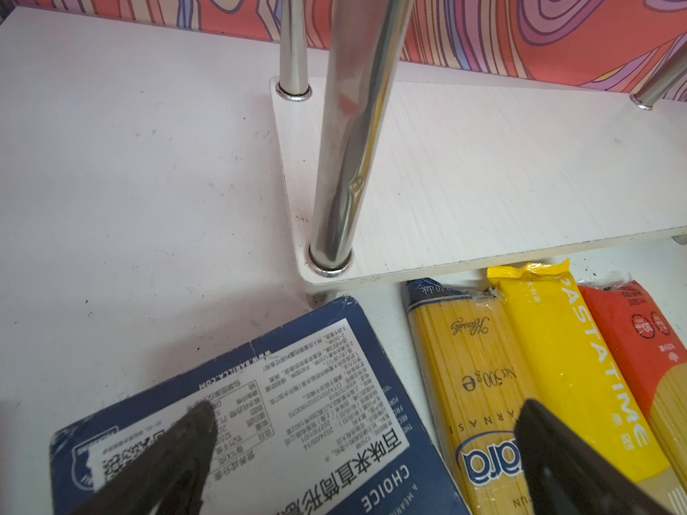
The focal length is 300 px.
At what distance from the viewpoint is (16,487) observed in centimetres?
17.7

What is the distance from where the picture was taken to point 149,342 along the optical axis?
21.8 centimetres

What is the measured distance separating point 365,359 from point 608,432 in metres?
0.194

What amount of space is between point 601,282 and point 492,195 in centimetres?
18.1

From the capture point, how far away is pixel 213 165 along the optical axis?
29.9 centimetres

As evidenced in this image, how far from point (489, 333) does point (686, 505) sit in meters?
0.164

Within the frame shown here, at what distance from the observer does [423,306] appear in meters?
0.240

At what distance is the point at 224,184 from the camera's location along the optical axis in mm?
290

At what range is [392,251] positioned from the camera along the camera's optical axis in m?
0.205

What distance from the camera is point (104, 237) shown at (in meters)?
0.249

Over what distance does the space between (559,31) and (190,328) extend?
0.672m

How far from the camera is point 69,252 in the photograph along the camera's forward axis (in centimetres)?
24.0

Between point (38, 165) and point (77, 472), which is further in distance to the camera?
point (38, 165)

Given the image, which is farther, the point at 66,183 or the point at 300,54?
the point at 66,183

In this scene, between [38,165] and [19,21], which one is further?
[19,21]

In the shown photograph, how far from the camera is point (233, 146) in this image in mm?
314

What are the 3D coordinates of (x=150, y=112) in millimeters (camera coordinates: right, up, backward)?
(-196, 139, -320)

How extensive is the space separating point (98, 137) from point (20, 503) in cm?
26.3

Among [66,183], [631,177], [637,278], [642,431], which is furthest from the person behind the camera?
[637,278]

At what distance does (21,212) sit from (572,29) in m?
0.749

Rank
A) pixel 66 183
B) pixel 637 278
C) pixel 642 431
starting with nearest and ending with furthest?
1. pixel 642 431
2. pixel 66 183
3. pixel 637 278

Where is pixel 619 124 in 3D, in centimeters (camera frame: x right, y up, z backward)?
(34.4, 15.6, -34.9)

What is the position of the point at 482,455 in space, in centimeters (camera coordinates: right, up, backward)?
(9.0, -11.9, -19.1)
